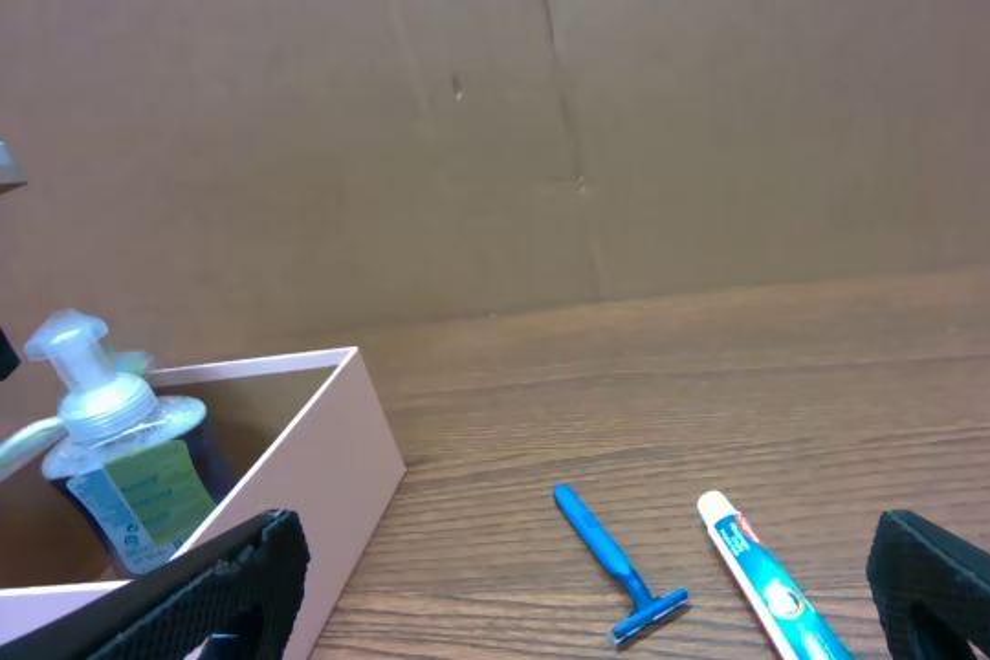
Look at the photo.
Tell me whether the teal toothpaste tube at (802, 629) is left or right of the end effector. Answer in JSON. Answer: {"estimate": "right"}
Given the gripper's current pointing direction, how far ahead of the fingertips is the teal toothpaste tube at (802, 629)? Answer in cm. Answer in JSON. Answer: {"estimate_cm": 10.3}
